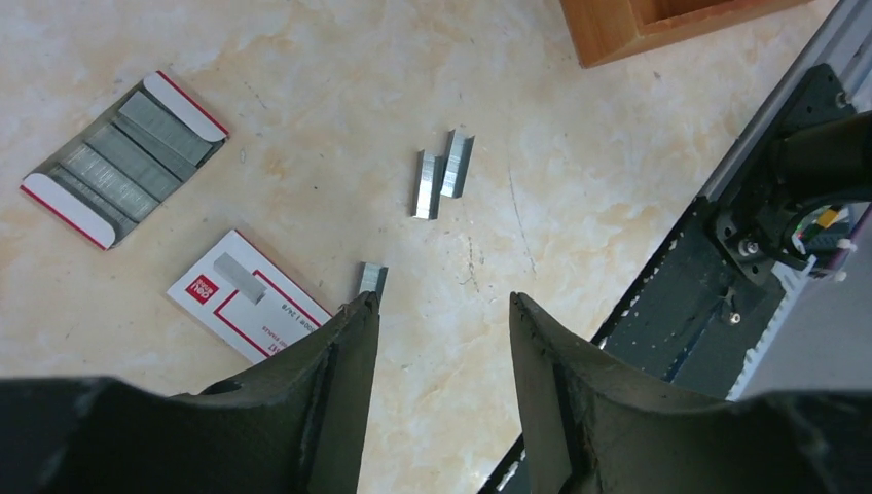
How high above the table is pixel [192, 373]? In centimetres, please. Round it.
0 centimeters.
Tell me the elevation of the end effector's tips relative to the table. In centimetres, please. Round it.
9 centimeters.
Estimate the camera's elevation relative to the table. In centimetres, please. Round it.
23 centimeters.
